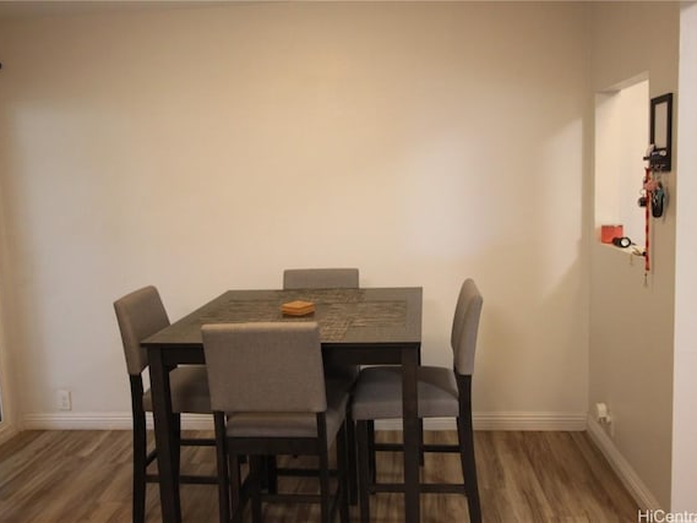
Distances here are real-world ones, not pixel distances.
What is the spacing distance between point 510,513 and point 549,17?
2568 mm

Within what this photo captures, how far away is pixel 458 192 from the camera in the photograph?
12.1 ft

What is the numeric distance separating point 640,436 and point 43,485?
115 inches

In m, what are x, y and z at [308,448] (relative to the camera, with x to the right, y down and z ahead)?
(-0.15, 0.70, 2.43)

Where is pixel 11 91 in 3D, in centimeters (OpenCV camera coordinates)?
(-201, -102, 386)

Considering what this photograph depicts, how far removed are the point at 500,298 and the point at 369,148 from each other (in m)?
1.14

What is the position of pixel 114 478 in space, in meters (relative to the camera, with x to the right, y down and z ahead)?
(-1.21, 1.12, 3.35)

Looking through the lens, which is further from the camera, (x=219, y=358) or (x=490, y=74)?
(x=490, y=74)

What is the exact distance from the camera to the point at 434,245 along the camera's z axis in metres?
3.73

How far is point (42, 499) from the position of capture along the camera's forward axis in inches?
125

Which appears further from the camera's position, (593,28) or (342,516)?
(593,28)

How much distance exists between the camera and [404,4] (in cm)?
359

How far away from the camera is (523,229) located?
3.67m

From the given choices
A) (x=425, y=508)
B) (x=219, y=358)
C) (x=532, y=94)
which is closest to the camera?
(x=219, y=358)

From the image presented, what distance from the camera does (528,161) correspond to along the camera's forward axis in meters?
3.63

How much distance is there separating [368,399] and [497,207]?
5.04ft

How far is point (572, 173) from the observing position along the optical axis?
3.61 meters

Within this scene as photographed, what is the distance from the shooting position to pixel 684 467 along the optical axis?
8.32 feet

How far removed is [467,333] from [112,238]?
7.68 feet

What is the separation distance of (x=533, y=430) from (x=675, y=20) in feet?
7.67

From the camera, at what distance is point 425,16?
3.59m

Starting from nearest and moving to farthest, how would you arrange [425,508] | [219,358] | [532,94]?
1. [219,358]
2. [425,508]
3. [532,94]

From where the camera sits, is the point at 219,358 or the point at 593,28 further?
the point at 593,28
